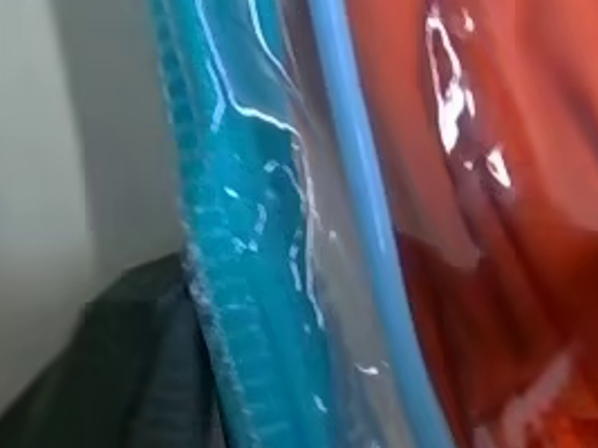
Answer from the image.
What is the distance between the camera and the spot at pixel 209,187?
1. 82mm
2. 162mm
1. 82mm

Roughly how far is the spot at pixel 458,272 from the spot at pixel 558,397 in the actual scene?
18mm

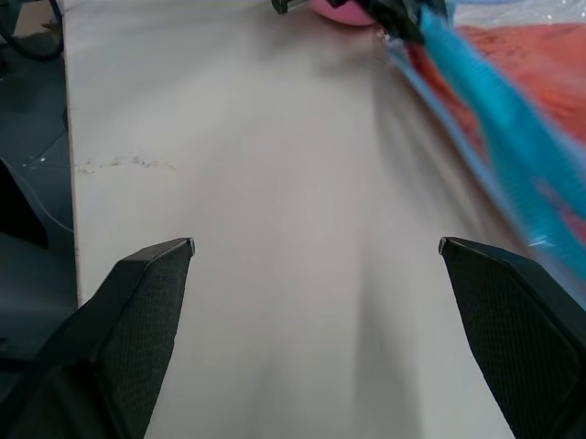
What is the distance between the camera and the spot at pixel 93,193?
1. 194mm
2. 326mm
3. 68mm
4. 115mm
1. 194mm

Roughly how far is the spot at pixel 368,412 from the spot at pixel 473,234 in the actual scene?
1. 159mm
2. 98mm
2. 98mm

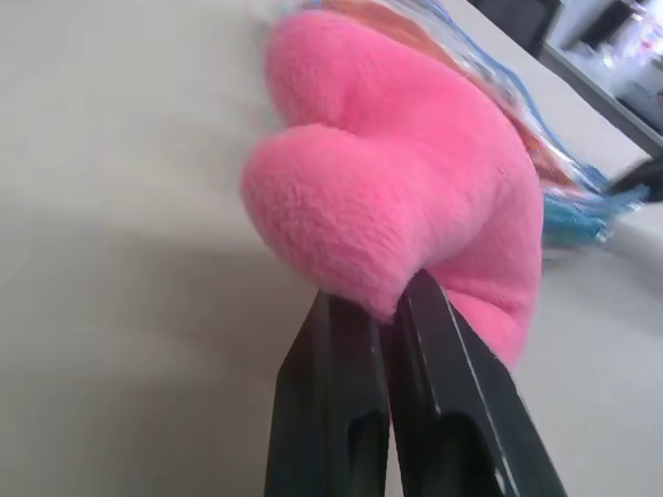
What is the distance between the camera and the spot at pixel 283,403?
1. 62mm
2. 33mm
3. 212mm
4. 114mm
1. 62mm

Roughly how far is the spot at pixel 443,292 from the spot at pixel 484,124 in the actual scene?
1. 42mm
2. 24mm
1. 42mm

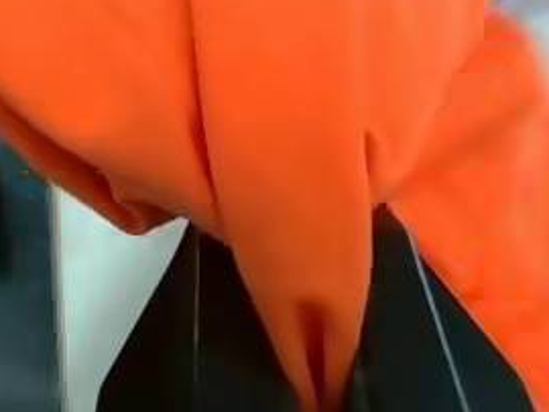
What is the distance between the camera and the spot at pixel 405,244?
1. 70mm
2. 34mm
1. 70mm

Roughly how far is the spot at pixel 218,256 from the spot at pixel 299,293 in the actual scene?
8mm

